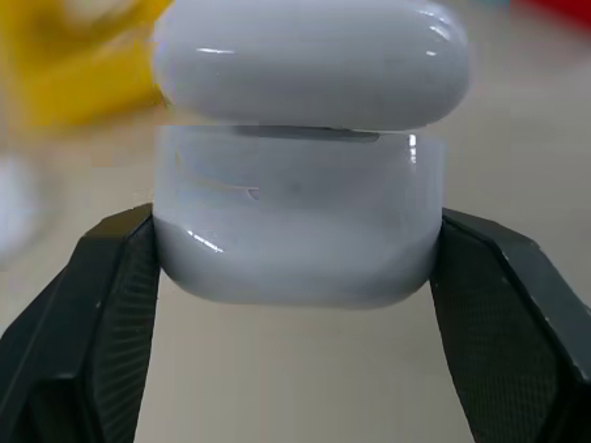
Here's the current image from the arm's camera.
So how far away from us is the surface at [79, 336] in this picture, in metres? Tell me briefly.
0.062 m from the camera.
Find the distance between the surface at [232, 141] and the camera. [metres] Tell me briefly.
Looks like 0.085 m.
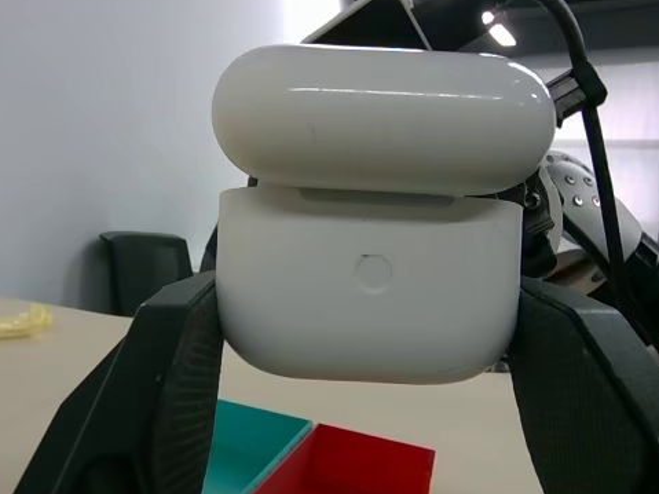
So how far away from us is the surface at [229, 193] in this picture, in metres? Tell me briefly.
0.093 m from the camera.
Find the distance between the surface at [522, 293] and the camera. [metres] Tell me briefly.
Looks like 0.092 m.
